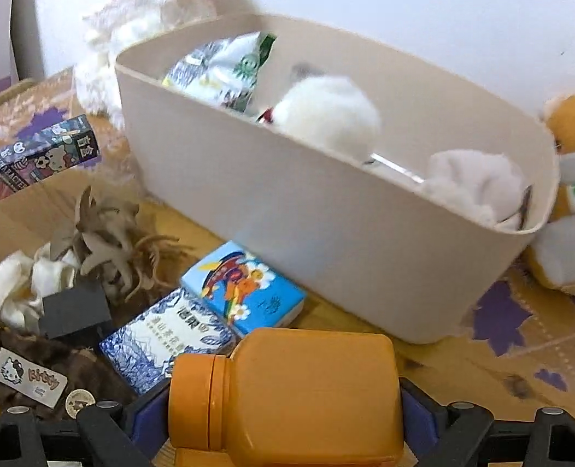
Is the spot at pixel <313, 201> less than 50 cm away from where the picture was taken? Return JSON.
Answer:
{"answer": true}
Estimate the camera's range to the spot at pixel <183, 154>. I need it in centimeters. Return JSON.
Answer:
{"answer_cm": 25.5}
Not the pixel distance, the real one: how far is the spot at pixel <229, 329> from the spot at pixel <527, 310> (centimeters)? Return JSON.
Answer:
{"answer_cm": 24.9}
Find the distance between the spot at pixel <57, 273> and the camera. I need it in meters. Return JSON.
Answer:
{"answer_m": 0.227}
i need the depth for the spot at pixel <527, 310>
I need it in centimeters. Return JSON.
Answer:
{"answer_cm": 30.2}
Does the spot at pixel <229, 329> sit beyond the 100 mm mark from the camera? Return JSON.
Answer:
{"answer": true}
